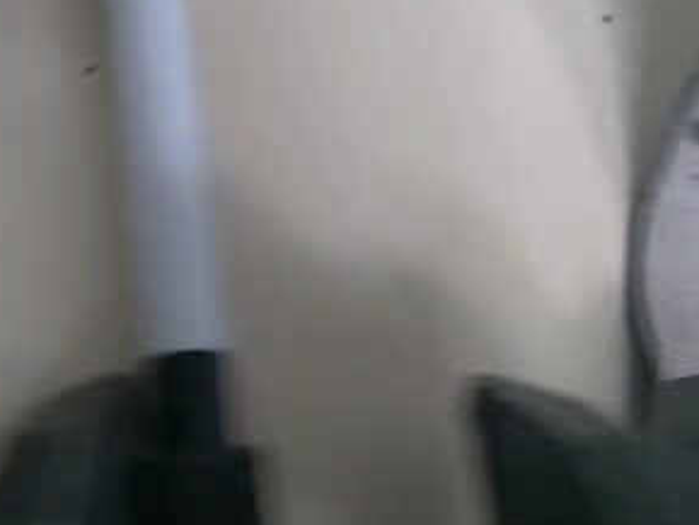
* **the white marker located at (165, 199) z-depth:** 10.1 cm
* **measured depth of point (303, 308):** 11.3 cm
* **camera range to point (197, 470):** 9.8 cm
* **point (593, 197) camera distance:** 13.3 cm
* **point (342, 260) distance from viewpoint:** 11.7 cm
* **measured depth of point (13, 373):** 9.9 cm
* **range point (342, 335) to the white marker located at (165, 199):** 2.7 cm
